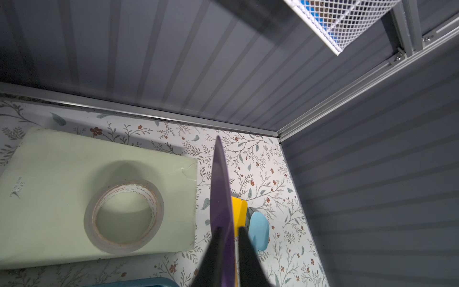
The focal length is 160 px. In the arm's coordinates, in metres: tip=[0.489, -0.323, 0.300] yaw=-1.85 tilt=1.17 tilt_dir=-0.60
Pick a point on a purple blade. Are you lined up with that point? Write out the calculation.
Purple blade: pixel (222, 219)
Where the gripper would land if lowered vertically: (229, 233)
Offset right in the image ≈ -0.001 m
Offset up in the image ≈ 0.008 m
Image right, in the arm's axes = (cos(yaw), sin(yaw)) = (cos(-1.85), sin(-1.85)) = (-0.276, -0.961)
Image up, in the arm's axes = (-sin(yaw), cos(yaw)) = (0.961, -0.276)
Move = offset right × image right + offset up × image up = -0.001 × (-0.276, -0.961) + 0.008 × (0.961, -0.276) = (0.008, -0.001) m
New position = tip + move = (0.489, -0.323) + (0.008, -0.001) = (0.497, -0.324) m
Length of the move = √(0.008² + (-0.001)²) = 0.008 m
Lined up (within 0.02 m)? 0.008 < 0.02, so yes
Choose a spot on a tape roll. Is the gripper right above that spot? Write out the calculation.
Tape roll: pixel (141, 186)
Where the gripper would land if lowered vertically: (229, 233)
Offset right in the image ≈ -0.030 m
Offset up in the image ≈ 0.079 m
Image right, in the arm's axes = (cos(yaw), sin(yaw)) = (cos(-1.85), sin(-1.85)) = (-0.276, -0.961)
Image up, in the arm's axes = (-sin(yaw), cos(yaw)) = (0.961, -0.276)
Move = offset right × image right + offset up × image up = -0.030 × (-0.276, -0.961) + 0.079 × (0.961, -0.276) = (0.084, 0.007) m
New position = tip + move = (0.489, -0.323) + (0.084, 0.007) = (0.573, -0.316) m
Length of the move = √(0.084² + 0.007²) = 0.084 m
Lined up (within 0.02 m)? 0.084 ≥ 0.02, so no
